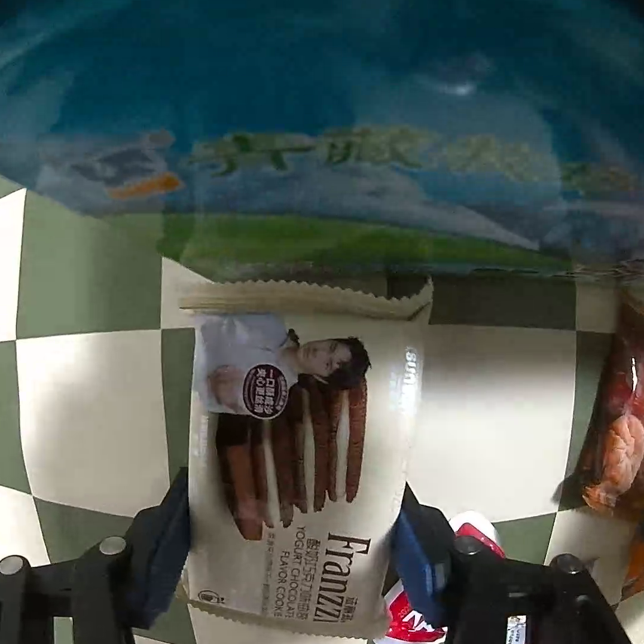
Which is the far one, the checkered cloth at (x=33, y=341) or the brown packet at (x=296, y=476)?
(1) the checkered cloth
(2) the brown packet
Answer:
1
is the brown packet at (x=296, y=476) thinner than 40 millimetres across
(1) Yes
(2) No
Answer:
2
